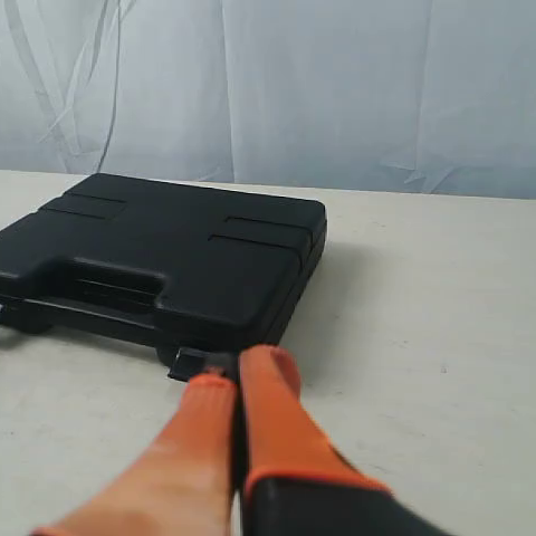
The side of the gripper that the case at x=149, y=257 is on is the left.
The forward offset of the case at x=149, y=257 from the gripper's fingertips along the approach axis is 31.9 cm.
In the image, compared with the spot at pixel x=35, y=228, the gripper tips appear lower.
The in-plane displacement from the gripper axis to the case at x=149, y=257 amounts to 7.2 cm left and 9.5 cm down.
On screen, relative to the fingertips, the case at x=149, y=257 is higher.
